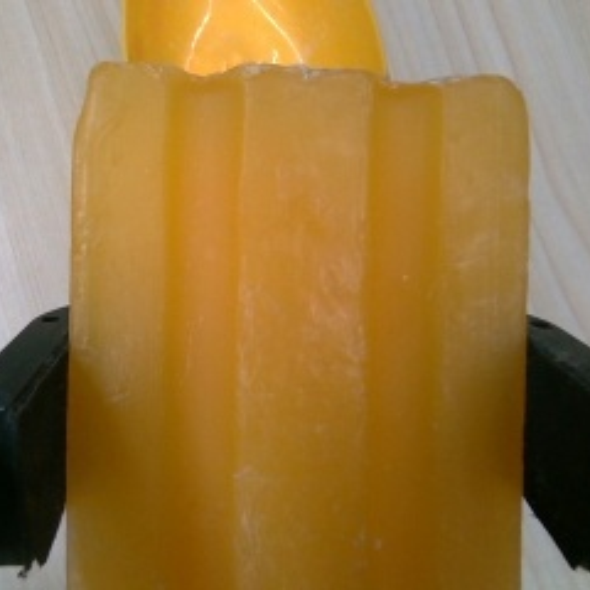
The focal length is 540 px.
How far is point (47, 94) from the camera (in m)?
0.209
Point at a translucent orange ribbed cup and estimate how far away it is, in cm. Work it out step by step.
Location: (298, 333)
Endpoints: (70, 325), (524, 333)
Apparent span = √((524 - 70)² + (333 - 325)²) = 454 px
Actual span ≈ 6.4 cm
Distance = focal length · actual span / apparent span = 540 · 6.4 / 454 = 7.6 cm
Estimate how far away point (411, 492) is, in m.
0.074
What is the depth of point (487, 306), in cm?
7.4
